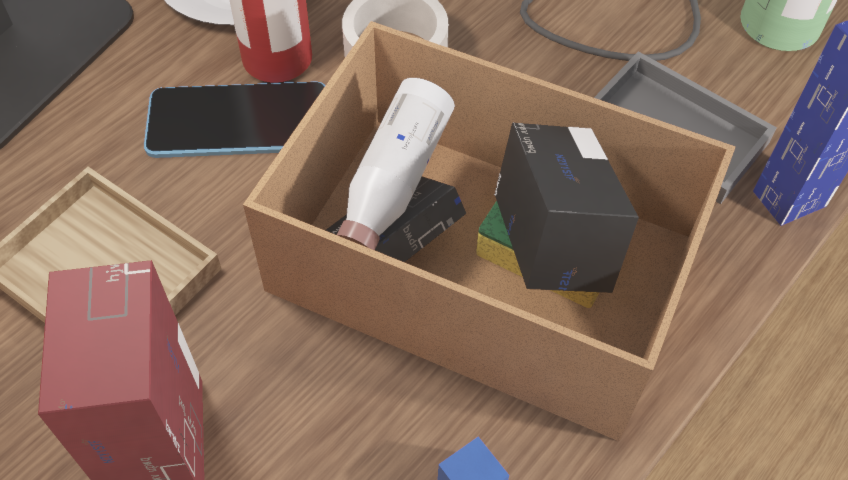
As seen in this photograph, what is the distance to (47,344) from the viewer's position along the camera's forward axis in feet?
1.85

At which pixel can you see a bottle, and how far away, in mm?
(395, 160), 725 mm

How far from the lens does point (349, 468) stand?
0.71 metres

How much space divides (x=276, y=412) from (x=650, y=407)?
0.28m

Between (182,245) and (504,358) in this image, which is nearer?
(504,358)

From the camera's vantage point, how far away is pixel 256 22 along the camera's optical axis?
33.05 inches

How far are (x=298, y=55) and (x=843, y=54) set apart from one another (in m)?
0.46

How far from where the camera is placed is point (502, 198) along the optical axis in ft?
2.47

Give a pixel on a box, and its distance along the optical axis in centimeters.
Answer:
[563, 209], 64.8 centimeters

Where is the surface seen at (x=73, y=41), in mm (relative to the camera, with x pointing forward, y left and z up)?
(921, 330, 187)

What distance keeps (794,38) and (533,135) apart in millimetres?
346

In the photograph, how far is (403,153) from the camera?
72.8 cm

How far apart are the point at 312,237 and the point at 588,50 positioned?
385mm

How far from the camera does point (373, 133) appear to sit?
874 mm

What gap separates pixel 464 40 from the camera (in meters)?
0.94

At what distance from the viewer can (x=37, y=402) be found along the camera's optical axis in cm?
73.2

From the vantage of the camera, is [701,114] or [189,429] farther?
[701,114]

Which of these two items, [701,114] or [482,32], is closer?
[701,114]

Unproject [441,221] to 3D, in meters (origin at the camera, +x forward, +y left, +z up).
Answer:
(0.766, -0.014, 0.014)
